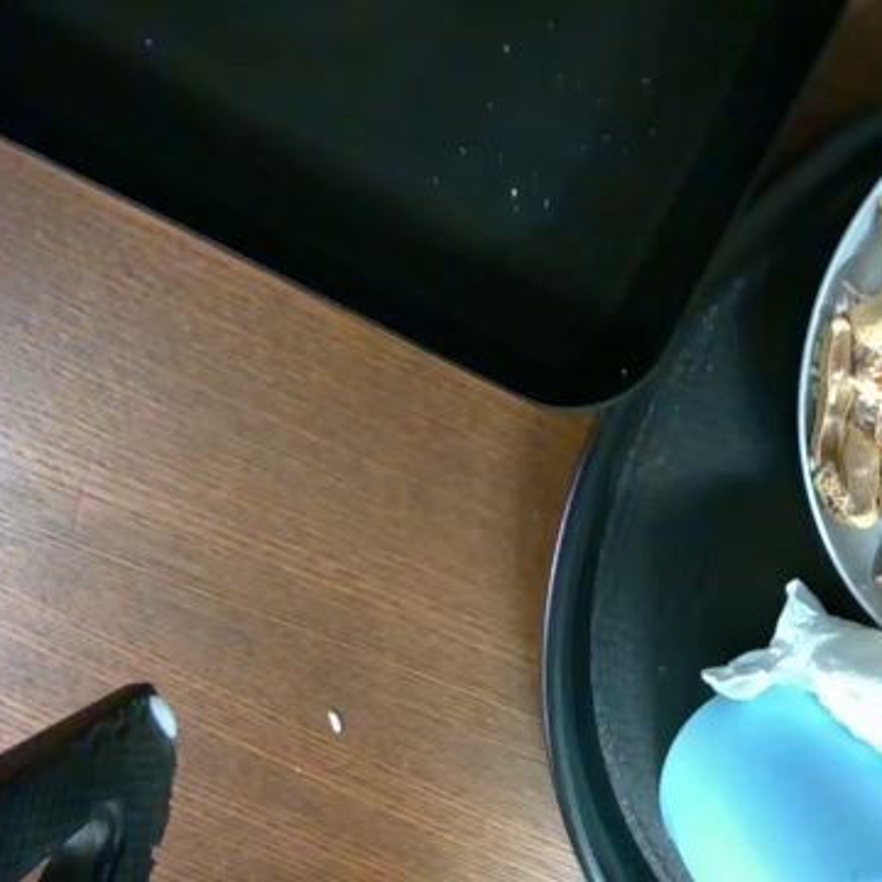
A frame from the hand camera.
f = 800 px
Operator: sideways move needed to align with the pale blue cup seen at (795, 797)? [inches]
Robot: Right 2.4 in
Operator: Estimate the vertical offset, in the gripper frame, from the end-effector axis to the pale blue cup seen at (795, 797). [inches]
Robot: Down 4.0 in
